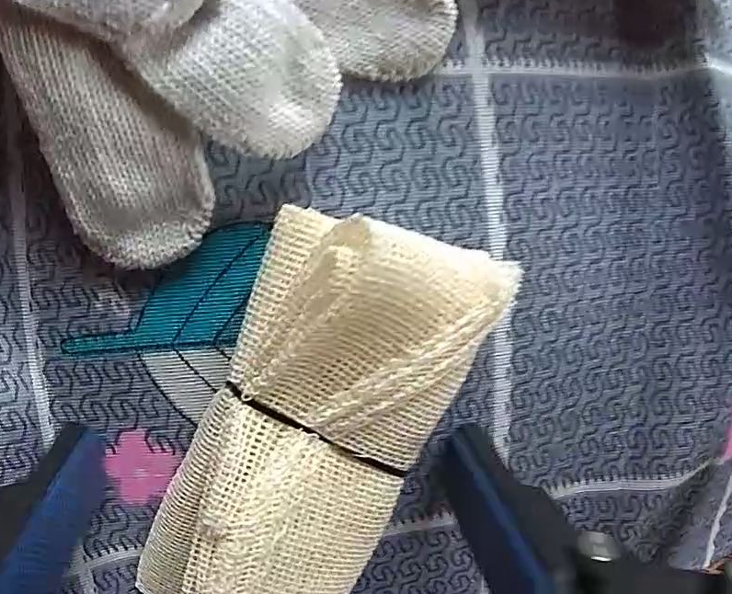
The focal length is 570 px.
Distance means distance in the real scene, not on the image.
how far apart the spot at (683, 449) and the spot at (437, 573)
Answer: ~7.3 centimeters
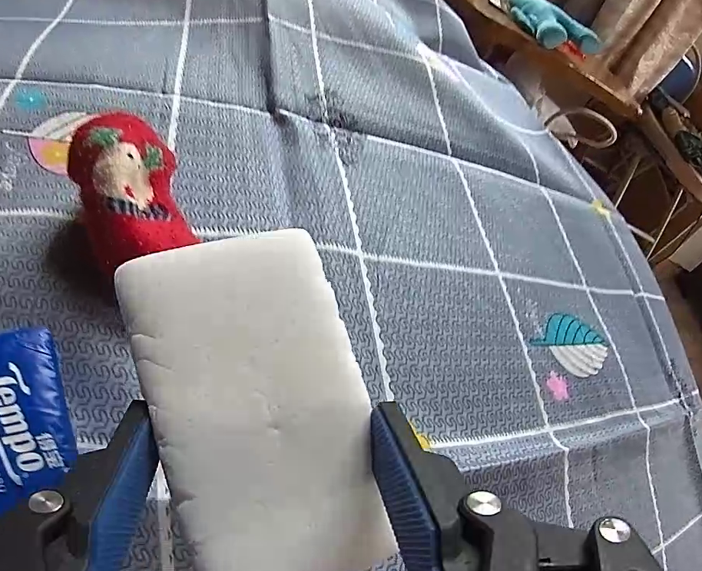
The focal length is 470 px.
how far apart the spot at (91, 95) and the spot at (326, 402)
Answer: ~23.5 centimeters
